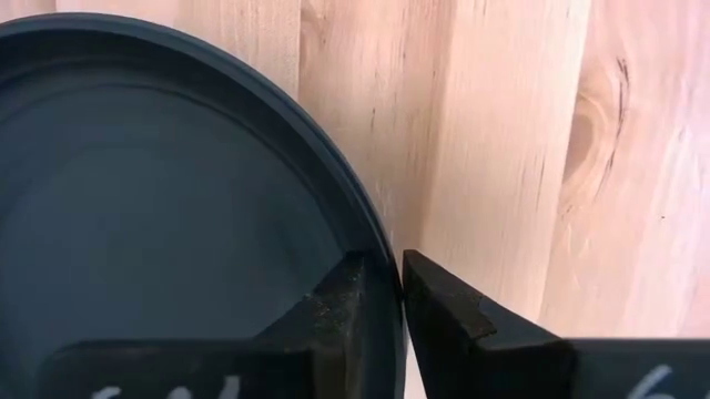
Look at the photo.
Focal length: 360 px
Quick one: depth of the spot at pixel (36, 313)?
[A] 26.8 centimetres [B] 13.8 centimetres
[B]
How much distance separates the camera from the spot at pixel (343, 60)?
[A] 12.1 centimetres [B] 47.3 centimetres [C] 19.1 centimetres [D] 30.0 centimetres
[A]
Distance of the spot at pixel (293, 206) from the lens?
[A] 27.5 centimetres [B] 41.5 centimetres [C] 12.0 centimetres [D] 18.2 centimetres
[C]
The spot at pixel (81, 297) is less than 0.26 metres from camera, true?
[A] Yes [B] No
[A]
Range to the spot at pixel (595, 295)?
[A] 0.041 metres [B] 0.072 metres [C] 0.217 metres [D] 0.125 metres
[D]
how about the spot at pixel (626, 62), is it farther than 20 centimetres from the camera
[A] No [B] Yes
[A]
